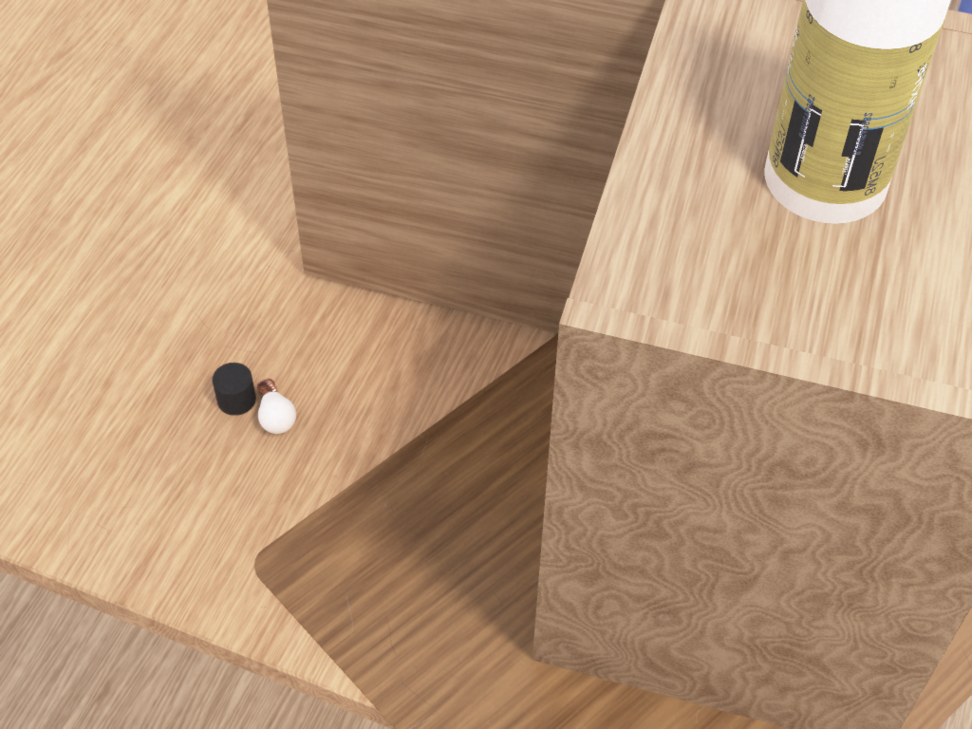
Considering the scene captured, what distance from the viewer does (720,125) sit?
825 millimetres

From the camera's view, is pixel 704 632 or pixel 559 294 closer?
pixel 704 632

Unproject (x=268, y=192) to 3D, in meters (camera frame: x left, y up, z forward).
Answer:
(0.188, 0.149, 1.311)

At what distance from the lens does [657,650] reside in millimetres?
990

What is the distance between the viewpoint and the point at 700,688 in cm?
101.6

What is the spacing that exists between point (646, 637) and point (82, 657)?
1289 mm

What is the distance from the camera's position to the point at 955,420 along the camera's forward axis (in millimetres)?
717

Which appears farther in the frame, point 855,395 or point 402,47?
point 402,47

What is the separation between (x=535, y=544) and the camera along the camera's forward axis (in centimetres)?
110.8

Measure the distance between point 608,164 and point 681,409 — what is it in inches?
12.63

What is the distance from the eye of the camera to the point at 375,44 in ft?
3.351

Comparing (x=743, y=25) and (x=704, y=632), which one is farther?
(x=704, y=632)

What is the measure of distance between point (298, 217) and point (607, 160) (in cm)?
27.6

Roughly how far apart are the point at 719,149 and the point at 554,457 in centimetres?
19.0

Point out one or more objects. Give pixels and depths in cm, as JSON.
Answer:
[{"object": "cap", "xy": [233, 388], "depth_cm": 115.4}]

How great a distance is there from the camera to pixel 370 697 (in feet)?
3.402

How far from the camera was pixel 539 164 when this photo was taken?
3.506ft

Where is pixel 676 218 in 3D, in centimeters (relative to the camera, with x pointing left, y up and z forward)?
(-9.8, 7.5, 78.5)
